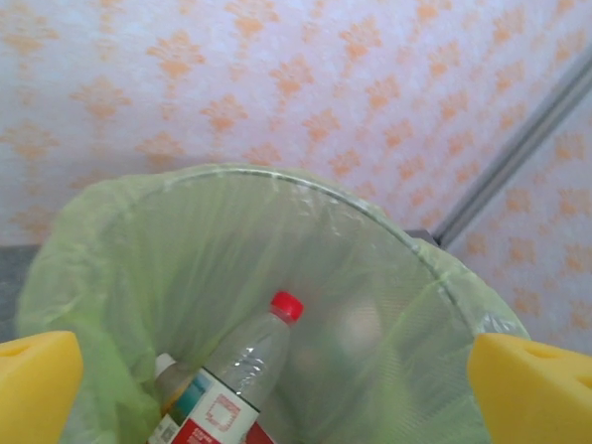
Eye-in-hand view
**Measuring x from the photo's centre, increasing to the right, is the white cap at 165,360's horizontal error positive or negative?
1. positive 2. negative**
2

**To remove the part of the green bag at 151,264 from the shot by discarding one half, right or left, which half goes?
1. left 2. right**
1

